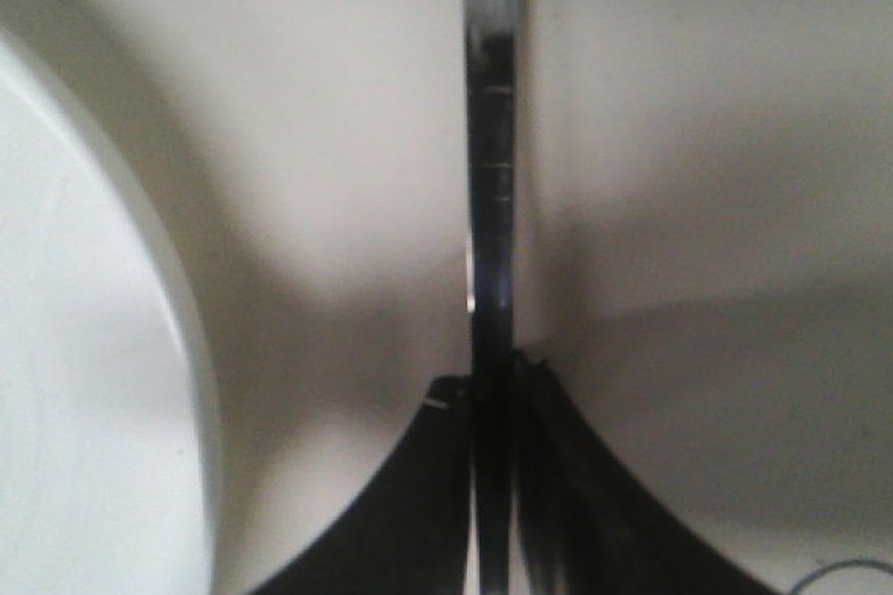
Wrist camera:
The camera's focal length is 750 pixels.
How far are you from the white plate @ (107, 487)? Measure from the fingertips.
The fingertips are 7.2 cm from the white plate @ (107, 487).
